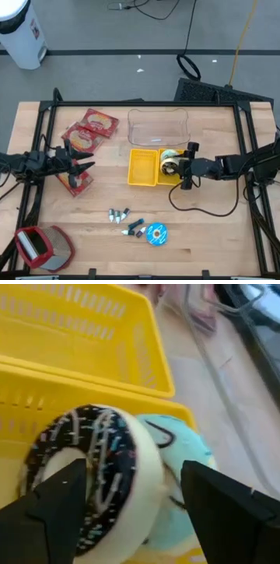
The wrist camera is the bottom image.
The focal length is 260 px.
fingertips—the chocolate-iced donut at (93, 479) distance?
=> 1.8 cm
